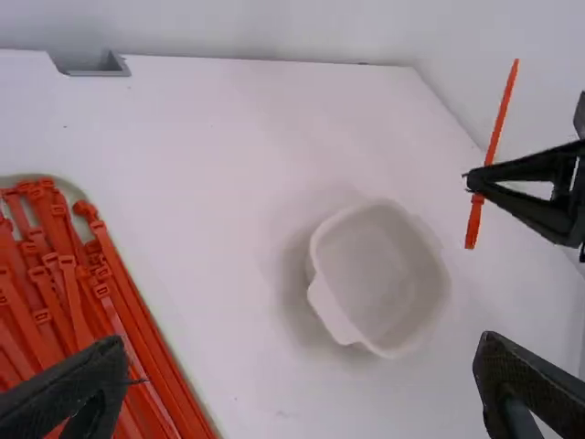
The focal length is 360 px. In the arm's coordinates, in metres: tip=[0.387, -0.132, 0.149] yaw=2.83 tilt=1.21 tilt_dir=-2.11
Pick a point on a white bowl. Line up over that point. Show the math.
White bowl: pixel (322, 294)
Going straight down, the gripper lands: below the picture
Gap right in the picture ~ 0.104 m
Gap up in the picture ~ 0.110 m
Picture right, in the arm's axes = (cos(yaw), sin(yaw)) = (cos(2.83), sin(2.83)) = (-0.952, 0.307)
Picture up, in the arm's axes = (-sin(yaw), cos(yaw)) = (-0.307, -0.952)
Move = gap right * picture right + gap up * picture up = 0.104 * (-0.952, 0.307) + 0.110 * (-0.307, -0.952) = (-0.133, -0.073) m
Target = tip + move = (0.387, -0.132) + (-0.133, -0.073) = (0.254, -0.205) m
Length of the move = sqrt((-0.133)**2 + (-0.073)**2) = 0.152 m
Lined up already (within 0.02 m)? 0.152 >= 0.02, so no
